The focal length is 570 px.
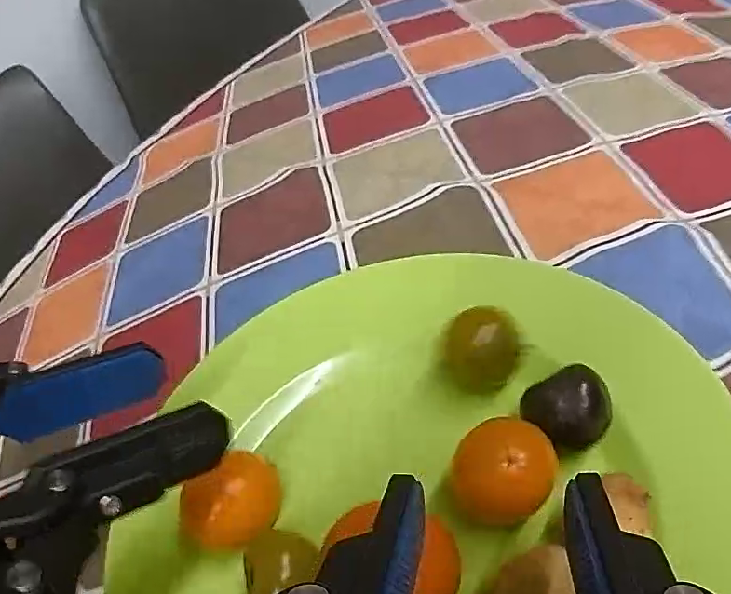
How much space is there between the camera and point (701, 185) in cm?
24.3

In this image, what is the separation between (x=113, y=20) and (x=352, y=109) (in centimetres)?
65.8

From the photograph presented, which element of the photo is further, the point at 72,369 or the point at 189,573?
the point at 189,573

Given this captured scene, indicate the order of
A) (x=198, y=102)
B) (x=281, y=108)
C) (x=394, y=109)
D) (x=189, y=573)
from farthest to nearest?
1. (x=198, y=102)
2. (x=281, y=108)
3. (x=394, y=109)
4. (x=189, y=573)

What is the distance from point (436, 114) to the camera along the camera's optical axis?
354mm

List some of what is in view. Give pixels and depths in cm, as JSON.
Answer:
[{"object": "dark plum", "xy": [565, 404], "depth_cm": 15.9}]

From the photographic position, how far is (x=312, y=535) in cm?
18.0

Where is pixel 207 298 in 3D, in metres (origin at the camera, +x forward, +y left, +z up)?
(0.292, 0.083, 0.000)

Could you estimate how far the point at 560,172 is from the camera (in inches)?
10.95

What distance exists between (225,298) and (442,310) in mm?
123

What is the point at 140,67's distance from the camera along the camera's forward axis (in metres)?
0.838

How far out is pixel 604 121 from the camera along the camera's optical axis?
30.2 centimetres

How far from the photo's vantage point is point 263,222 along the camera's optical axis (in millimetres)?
325

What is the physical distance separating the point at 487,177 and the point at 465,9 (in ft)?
0.963

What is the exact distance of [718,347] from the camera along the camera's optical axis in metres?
0.182

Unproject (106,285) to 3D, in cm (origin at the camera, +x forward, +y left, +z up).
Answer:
(33.7, 16.4, 0.9)

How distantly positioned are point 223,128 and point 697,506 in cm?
41.8

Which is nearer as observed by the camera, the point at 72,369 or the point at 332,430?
the point at 72,369
